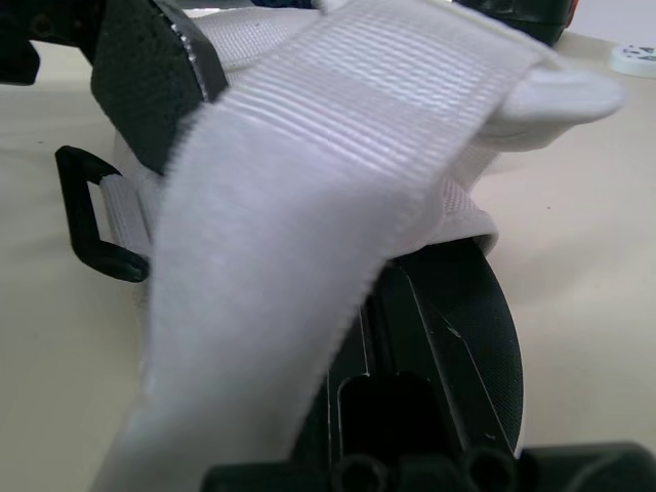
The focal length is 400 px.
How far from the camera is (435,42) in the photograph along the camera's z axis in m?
0.062

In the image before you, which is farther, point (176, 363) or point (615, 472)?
point (176, 363)

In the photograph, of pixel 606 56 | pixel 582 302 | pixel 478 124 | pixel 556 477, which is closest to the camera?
pixel 556 477

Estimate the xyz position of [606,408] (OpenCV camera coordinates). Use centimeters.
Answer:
(7.8, 4.5, 11.2)

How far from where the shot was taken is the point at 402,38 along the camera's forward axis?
6.2cm

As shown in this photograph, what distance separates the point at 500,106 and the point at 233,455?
0.250 feet

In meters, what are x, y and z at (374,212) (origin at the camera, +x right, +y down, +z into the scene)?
(0.007, -0.006, 0.065)

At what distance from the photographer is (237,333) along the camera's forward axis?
6.8 cm

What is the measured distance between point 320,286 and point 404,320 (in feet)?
0.049

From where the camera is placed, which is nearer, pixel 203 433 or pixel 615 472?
pixel 615 472

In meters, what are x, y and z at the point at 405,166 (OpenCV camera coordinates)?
(0.012, -0.012, 0.061)

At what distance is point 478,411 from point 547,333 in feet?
0.298

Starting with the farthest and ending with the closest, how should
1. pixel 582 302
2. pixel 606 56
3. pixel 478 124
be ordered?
pixel 606 56 > pixel 582 302 > pixel 478 124

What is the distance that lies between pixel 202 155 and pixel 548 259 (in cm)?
14.4

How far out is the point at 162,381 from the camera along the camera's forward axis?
7.4cm

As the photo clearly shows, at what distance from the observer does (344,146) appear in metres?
0.062

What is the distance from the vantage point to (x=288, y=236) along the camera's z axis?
0.069 metres

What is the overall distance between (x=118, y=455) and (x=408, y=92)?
0.086 metres

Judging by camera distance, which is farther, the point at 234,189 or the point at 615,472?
the point at 234,189

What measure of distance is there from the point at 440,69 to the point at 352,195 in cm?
2.4

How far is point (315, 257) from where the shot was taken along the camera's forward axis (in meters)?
0.068

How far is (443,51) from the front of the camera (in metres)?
0.062

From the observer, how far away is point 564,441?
0.345ft
